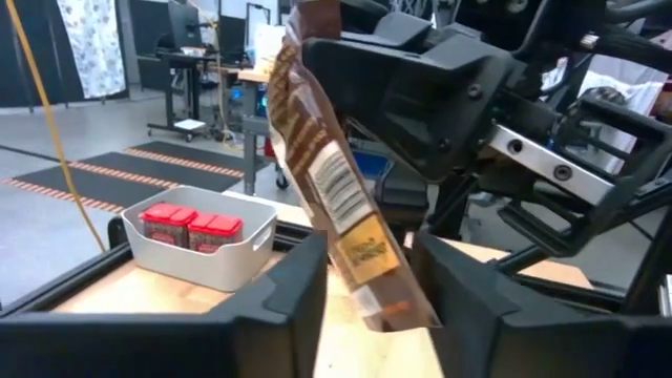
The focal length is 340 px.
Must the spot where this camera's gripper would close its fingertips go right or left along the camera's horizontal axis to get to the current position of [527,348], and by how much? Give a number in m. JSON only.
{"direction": "right", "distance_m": 0.019}

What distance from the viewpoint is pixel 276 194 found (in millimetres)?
2801

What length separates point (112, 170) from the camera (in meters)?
2.982

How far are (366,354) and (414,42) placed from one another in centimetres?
35.3

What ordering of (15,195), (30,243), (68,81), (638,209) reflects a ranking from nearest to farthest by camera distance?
(638,209) < (30,243) < (15,195) < (68,81)

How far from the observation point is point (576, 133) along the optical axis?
0.134m

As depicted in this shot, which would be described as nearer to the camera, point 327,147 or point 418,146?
point 327,147

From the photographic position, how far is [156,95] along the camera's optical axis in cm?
567.4

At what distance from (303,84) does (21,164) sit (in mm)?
3908

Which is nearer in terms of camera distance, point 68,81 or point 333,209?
point 333,209

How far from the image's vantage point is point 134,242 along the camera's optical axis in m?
0.472

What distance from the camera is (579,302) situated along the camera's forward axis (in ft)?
1.687

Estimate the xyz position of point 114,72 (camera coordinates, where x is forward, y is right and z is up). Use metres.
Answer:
(5.196, -3.454, 1.838)

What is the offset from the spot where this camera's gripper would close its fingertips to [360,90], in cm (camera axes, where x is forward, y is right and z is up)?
(1.6, -0.2, 5.6)

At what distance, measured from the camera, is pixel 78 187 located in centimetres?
259.9

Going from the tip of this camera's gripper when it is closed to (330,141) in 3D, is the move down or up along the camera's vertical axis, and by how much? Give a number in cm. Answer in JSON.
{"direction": "up", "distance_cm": 3.5}

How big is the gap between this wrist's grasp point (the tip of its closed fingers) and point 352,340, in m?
0.341

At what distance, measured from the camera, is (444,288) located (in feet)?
0.269

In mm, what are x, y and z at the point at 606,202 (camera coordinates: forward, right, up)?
(118, 94, -4)

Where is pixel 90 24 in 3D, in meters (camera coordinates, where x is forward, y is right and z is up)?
(4.800, -3.539, 2.389)

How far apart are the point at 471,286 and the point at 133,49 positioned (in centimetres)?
650.6

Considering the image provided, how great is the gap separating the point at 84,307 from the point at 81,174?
3065 millimetres

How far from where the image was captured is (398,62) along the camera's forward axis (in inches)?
4.89

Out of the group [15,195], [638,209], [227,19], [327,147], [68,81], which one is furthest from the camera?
[68,81]

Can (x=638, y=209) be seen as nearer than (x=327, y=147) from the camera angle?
No

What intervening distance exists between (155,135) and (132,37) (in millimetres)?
2011

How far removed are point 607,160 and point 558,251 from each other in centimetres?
4.0
